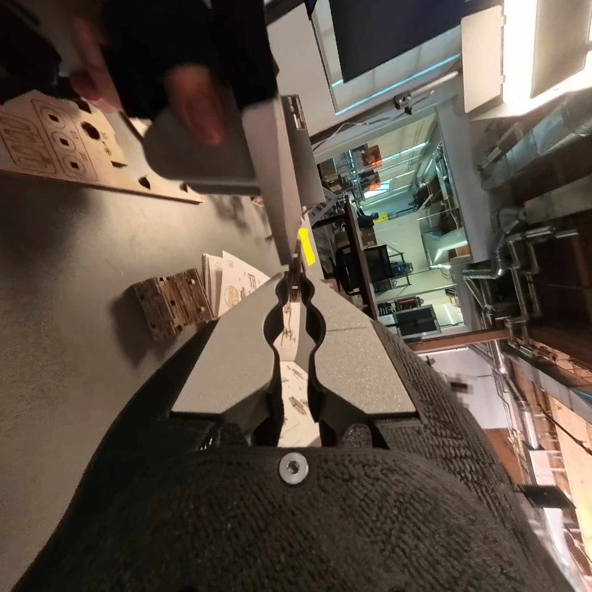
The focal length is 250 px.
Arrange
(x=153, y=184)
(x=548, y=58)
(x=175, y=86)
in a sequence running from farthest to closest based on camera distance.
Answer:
(x=548, y=58), (x=153, y=184), (x=175, y=86)

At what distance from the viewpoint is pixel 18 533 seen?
8.3 cm

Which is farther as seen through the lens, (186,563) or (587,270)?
(587,270)

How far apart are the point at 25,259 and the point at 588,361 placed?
462.9 cm

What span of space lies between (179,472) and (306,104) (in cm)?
515.1

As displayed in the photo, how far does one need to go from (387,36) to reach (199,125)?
2.348 m

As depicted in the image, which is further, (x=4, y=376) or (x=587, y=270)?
(x=587, y=270)

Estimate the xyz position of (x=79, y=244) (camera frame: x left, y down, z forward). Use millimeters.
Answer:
(106, -25, 122)

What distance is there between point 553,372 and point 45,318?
16.692ft

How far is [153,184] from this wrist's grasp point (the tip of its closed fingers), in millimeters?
119

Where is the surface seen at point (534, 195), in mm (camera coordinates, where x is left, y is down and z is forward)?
(-3447, -1461, 3594)

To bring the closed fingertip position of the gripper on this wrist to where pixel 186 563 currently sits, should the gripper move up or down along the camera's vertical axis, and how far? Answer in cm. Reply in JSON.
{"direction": "down", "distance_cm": 5.6}

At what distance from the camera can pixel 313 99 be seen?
13.322ft

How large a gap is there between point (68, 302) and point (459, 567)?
0.153 m

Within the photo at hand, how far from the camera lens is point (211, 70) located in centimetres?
8.5

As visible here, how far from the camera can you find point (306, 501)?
0.046m

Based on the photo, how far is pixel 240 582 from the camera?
0.123 ft

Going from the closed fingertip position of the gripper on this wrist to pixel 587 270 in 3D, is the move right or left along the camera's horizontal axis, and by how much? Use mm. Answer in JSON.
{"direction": "right", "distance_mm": 3596}

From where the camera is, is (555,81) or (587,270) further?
(587,270)

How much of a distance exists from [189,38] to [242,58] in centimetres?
1.8

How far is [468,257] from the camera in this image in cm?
490.5

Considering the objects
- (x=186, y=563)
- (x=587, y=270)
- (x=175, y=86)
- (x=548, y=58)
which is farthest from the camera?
(x=587, y=270)

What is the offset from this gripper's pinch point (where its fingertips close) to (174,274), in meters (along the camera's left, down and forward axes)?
(0.085, -0.001, 0.020)

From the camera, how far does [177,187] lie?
0.635ft

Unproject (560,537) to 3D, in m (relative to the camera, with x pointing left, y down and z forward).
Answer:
(-4.786, 4.368, 4.491)

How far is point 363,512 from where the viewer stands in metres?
0.044

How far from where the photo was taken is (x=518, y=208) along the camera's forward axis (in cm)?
362.5
